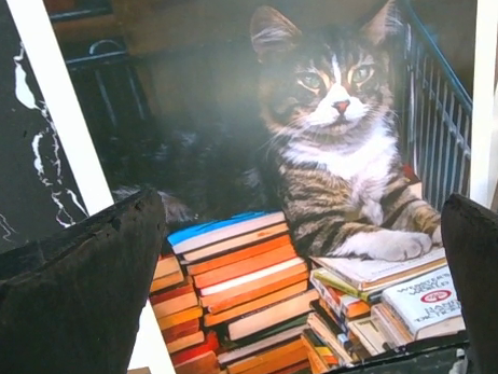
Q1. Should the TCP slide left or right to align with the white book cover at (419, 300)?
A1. right

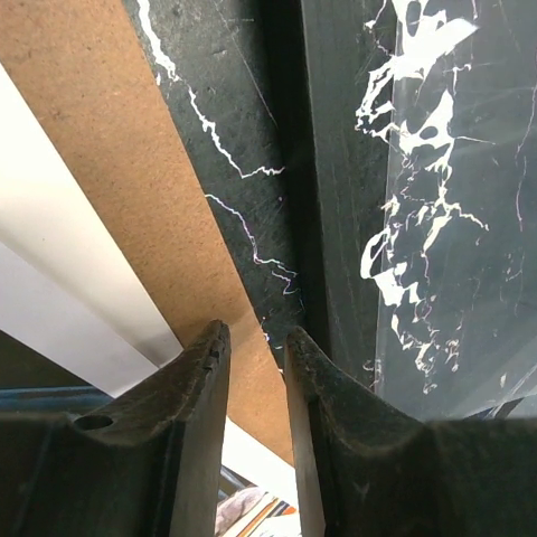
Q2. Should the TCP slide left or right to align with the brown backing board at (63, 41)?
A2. left

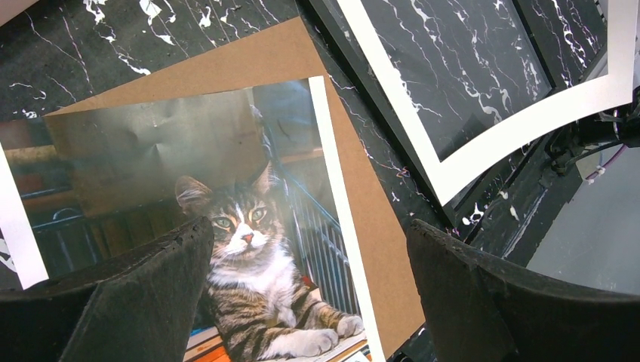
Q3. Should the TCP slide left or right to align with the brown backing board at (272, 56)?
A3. left

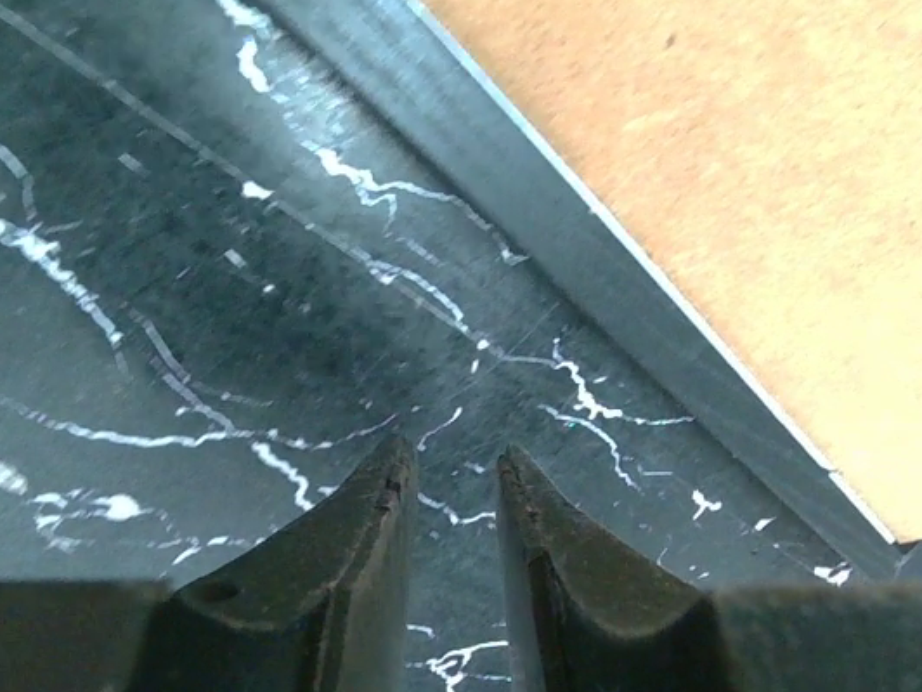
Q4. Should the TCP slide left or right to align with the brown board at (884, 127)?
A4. right

